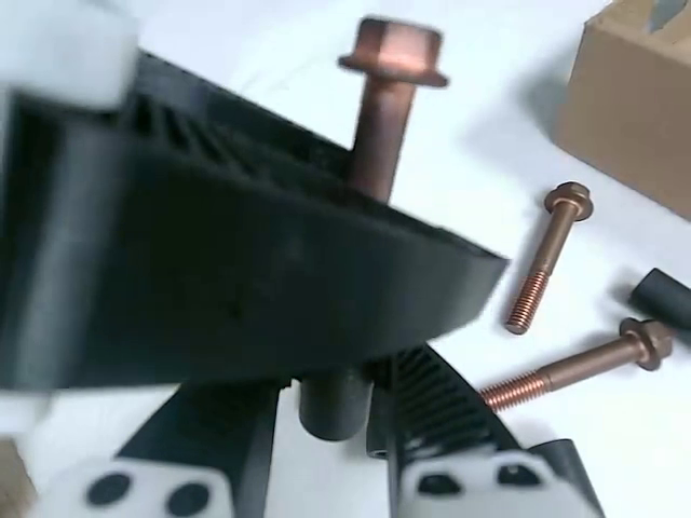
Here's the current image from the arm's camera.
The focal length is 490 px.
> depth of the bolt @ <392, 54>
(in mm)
approx. 80 millimeters
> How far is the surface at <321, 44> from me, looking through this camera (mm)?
approx. 318 millimeters
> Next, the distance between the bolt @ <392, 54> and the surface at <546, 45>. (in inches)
approx. 10.3 inches
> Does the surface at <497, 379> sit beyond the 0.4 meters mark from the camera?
no
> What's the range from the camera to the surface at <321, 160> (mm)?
approx. 104 millimeters
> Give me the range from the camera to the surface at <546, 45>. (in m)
approx. 0.297 meters
